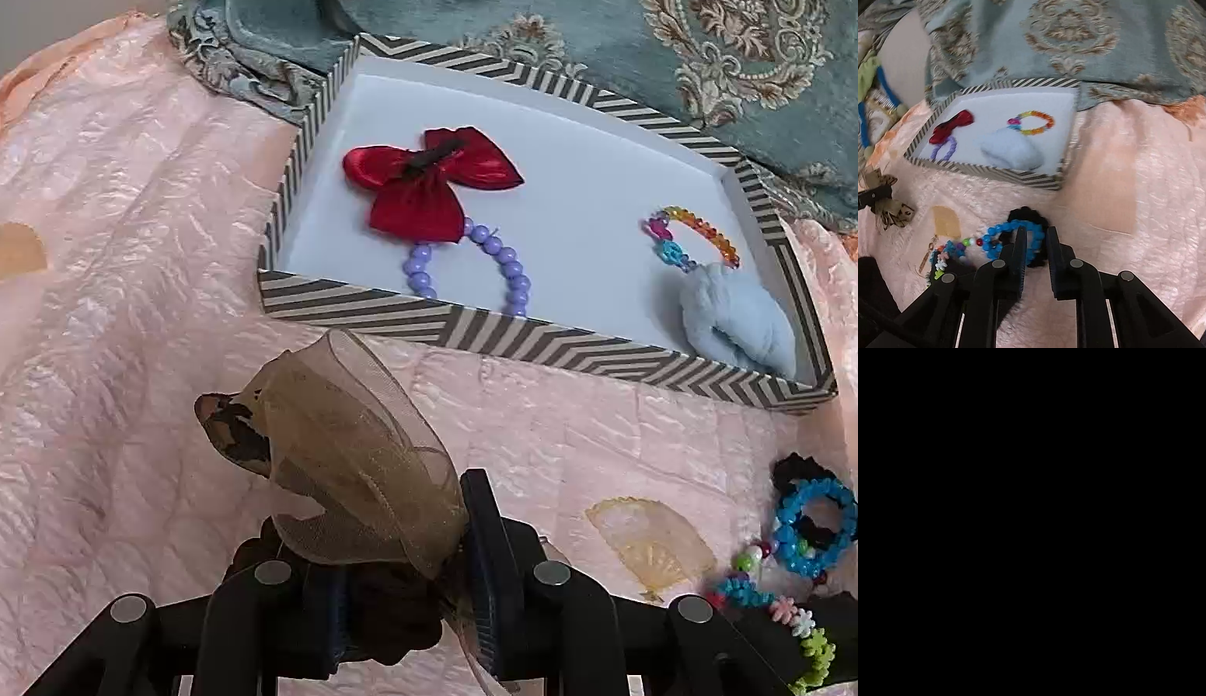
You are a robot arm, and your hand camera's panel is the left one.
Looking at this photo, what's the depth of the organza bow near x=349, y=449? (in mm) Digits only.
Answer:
84
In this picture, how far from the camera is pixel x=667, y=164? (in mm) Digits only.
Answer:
332
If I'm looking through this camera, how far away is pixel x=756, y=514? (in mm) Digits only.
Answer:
197
